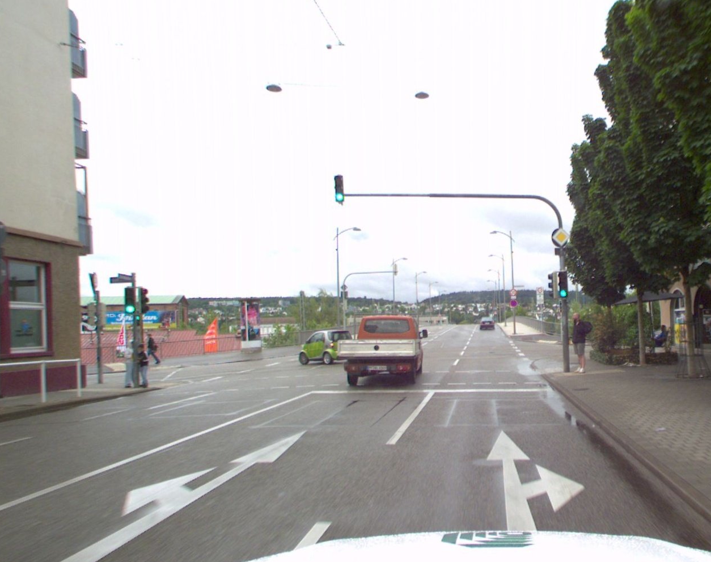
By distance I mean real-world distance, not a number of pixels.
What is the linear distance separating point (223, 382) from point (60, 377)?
175 inches

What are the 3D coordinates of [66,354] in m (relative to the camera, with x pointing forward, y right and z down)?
(19.20, -8.41, 2.34)

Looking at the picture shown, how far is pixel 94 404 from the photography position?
1562 centimetres

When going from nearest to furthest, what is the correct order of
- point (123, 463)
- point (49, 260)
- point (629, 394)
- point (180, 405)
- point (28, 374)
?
point (123, 463) < point (629, 394) < point (180, 405) < point (28, 374) < point (49, 260)

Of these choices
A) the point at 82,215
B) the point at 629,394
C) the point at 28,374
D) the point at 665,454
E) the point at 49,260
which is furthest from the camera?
the point at 82,215

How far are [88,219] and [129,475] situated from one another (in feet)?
56.3

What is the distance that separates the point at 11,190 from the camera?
17.8 metres

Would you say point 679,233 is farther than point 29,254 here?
No

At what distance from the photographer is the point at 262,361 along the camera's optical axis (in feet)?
102

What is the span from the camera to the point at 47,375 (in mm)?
18259

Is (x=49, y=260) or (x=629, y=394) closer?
(x=629, y=394)

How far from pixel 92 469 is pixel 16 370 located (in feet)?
39.6

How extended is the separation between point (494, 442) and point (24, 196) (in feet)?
52.9

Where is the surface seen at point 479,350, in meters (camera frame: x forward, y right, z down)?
(30.74, 7.36, 3.94)

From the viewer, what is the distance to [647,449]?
5613 mm

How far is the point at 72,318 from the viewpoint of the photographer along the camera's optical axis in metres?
19.5

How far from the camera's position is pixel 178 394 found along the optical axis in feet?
52.3

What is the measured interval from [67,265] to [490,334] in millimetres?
36084

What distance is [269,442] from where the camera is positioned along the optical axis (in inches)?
303

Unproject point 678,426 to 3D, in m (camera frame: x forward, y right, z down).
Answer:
(6.51, 4.36, 1.93)

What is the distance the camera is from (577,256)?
21.2m

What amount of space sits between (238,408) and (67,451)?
3892 mm

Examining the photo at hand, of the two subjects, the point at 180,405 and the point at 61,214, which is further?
the point at 61,214
